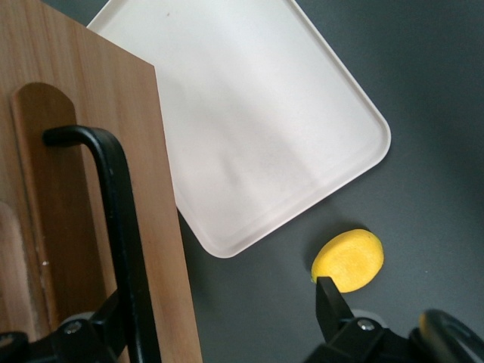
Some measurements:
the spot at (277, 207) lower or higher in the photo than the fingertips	Higher.
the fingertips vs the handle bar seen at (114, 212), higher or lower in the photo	Lower.
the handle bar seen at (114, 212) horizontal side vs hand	Left.
